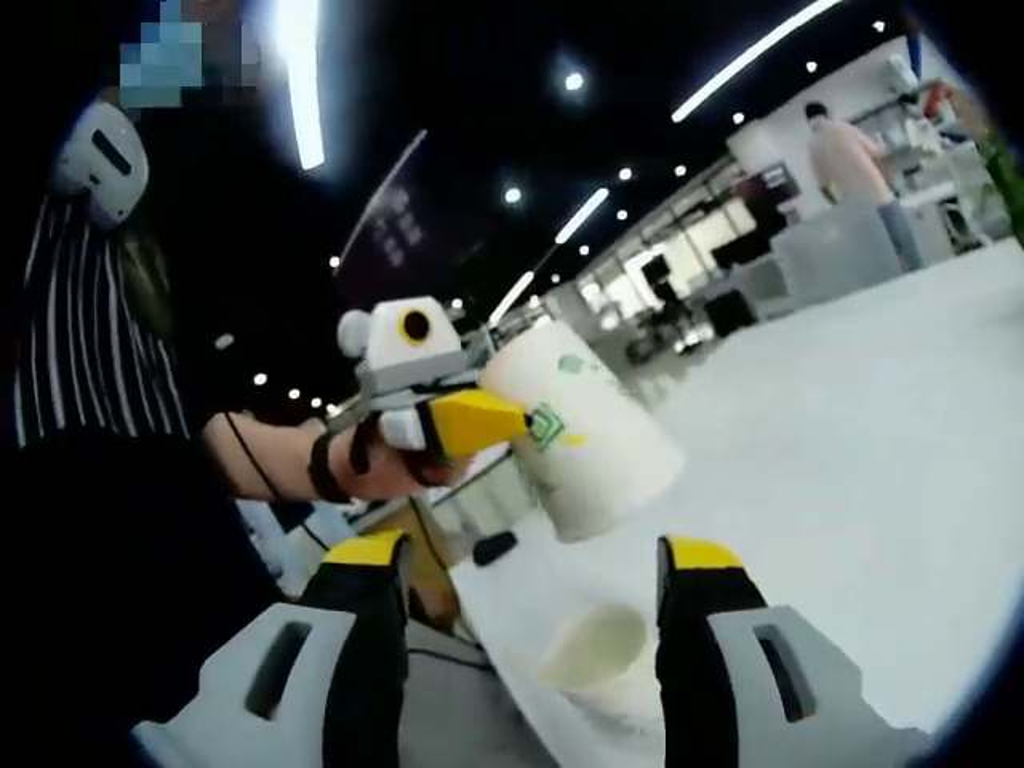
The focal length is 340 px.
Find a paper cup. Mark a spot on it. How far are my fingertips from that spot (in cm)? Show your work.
Where the fingertips would meet: at (557, 528), depth ≈ 12.8 cm
Paper cup: at (596, 455), depth ≈ 12.1 cm
Ahead = object depth − fingertip depth = 12.1 − 12.8 = -0.7 cm
Right of the fingertips ≈ 1.3 cm
Down from the fingertips ≈ -3.1 cm
Straight-line distance = √(ahead² + right² + down²) = √((-0.7)² + 1.3² + (-3.1)²) = 3.4 cm
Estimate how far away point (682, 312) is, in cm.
485.3
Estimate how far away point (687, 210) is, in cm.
454.3
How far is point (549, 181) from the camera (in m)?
3.320
